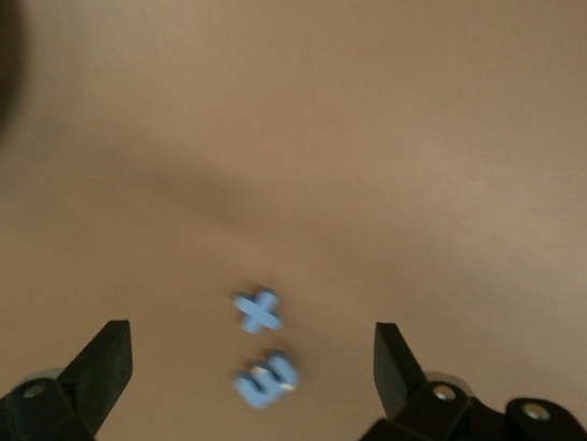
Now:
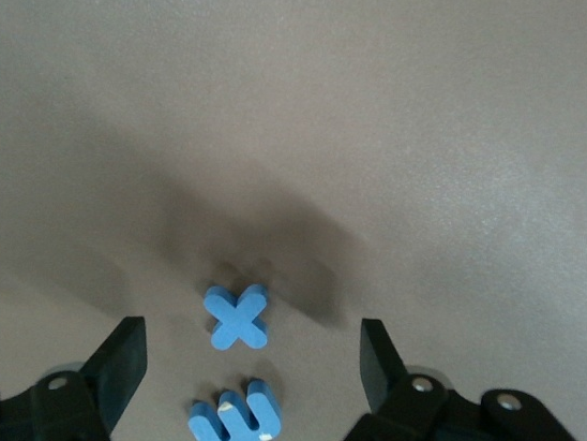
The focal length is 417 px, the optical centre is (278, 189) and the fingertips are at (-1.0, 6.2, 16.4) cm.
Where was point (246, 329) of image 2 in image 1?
[265, 318]
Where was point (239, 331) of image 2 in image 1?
[261, 319]
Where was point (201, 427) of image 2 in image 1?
[243, 385]
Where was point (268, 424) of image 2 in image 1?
[290, 379]
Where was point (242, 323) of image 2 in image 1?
[262, 314]
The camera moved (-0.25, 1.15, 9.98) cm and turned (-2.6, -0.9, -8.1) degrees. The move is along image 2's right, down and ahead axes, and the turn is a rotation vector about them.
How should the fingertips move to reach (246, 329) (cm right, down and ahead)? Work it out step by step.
In image 1: (265, 318)
Lens distortion: small
With the camera's turn undone = (265, 318) rotated by (2.6, 0.9, 8.1) degrees = (255, 295)
Shift in y = 295 - 329 = -34 px
Pixels from centre = 295 - 189 = 106 px
Depth = (focal length · move down - pixels from centre · move ahead) / shift = (417 · 1.15 - 106 · 9.98) / (-34) = (479.55 - 1057.88) / (-34) = -578.33 / (-34) = 17.0 cm
Right of the camera = (x - centre x) · depth / focal length = (246 - 278) · 17.0 / 417 = -1.3 cm
Down from the camera = (y - centre y) · depth / focal length = (329 - 189) · 17.0 / 417 = 5.7 cm
Offset = (right, down, depth) - fingertips = (-1.3, 5.7, 17.0) - (-1.0, 6.2, 16.4) = (-0.3, -0.5, 0.6) cm
Would the fingertips close on that exact spot? maybe
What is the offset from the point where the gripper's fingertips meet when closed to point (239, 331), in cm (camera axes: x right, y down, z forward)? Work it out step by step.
In image 1: (261, 319)
Lens distortion: small
With the camera's turn undone = (261, 319) rotated by (2.6, 0.9, 8.1) degrees = (251, 295)
Shift in y = 295 - 331 = -36 px
Pixels from centre = 295 - 189 = 106 px
Depth = (focal length · move down - pixels from centre · move ahead) / shift = (417 · 1.15 - 106 · 9.98) / (-36) = (479.55 - 1057.88) / (-36) = -578.33 / (-36) = 16.1 cm
Right of the camera = (x - centre x) · depth / focal length = (239 - 278) · 16.1 / 417 = -1.5 cm
Down from the camera = (y - centre y) · depth / focal length = (331 - 189) · 16.1 / 417 = 5.5 cm
Offset = (right, down, depth) - fingertips = (-1.5, 5.5, 16.1) - (-1.0, 6.2, 16.4) = (-0.5, -0.7, -0.3) cm
Would the fingertips close on that exact spot? yes
